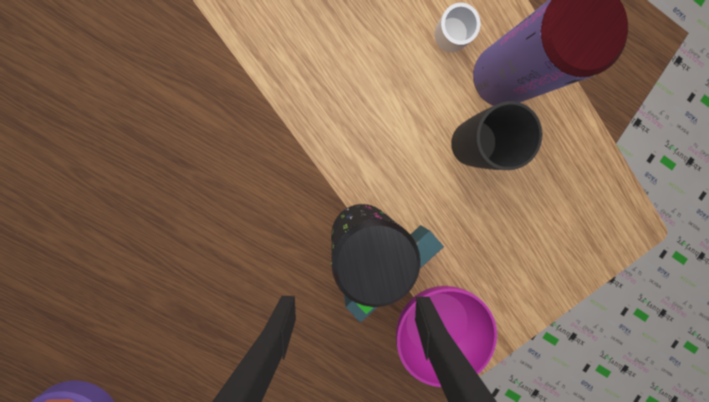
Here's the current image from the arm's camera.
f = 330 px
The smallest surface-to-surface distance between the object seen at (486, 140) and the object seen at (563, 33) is 14 mm.
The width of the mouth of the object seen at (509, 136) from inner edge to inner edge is 54 mm.
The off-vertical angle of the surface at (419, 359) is 33 deg.
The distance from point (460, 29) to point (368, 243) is 256 mm.
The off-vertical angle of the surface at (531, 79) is 0 deg.
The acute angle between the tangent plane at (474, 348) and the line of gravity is 27 deg.
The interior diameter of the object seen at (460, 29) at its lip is 32 mm.
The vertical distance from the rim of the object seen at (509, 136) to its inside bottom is 70 mm.
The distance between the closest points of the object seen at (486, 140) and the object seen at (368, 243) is 94 mm.
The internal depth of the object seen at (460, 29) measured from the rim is 23 mm.
